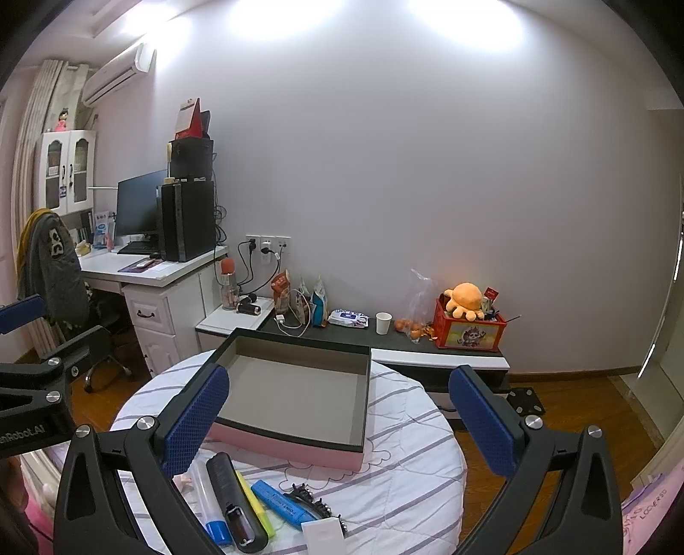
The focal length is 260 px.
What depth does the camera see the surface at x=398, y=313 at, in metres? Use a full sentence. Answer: The surface at x=398, y=313 lies at roughly 1.338 metres from the camera.
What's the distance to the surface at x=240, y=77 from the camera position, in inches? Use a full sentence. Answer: The estimated depth of the surface at x=240, y=77 from the camera is 39.6 inches.
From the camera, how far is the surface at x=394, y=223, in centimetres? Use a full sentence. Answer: The surface at x=394, y=223 is at a depth of 119.8 centimetres.
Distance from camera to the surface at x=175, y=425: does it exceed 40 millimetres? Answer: Yes
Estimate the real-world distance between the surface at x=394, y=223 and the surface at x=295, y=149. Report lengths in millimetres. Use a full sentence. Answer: The distance separating the surface at x=394, y=223 and the surface at x=295, y=149 is roughly 601 millimetres.
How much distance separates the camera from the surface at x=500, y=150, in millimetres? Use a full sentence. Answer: Seen from the camera, the surface at x=500, y=150 lies at a depth of 979 millimetres.
